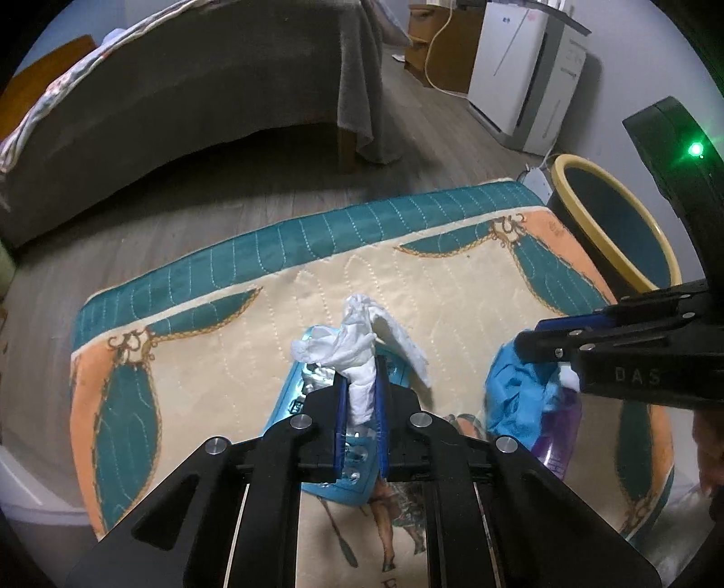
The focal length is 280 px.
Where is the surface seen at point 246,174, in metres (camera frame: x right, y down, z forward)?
(-0.300, -0.323, 0.626)

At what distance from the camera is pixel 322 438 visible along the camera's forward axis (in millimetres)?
75

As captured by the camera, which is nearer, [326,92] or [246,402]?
[246,402]

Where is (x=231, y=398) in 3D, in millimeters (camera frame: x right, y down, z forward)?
(-80, 61, 151)

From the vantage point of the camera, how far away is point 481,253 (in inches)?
8.20

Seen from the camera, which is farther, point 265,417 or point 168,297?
point 168,297

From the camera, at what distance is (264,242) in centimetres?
19.7

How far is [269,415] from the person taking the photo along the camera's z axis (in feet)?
0.48

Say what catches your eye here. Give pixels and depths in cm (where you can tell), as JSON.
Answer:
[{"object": "grey cover", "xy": [181, 99], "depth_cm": 37.5}, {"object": "quilted mat", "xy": [453, 288], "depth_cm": 19.4}, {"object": "white appliance", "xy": [525, 68]}, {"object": "blue blister pack", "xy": [284, 404], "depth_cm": 14.5}, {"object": "crumpled white tissue", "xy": [357, 337]}]

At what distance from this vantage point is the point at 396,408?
0.09 m

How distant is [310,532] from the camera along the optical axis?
114 mm

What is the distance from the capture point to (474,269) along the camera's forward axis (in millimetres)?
202

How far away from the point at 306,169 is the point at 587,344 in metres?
0.69

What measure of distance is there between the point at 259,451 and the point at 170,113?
67.4cm

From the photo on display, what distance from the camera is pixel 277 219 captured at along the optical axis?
0.54 meters

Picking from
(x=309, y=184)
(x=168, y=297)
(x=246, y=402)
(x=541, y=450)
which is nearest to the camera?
(x=541, y=450)

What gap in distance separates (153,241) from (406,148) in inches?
28.14

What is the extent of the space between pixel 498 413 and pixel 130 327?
0.846 feet
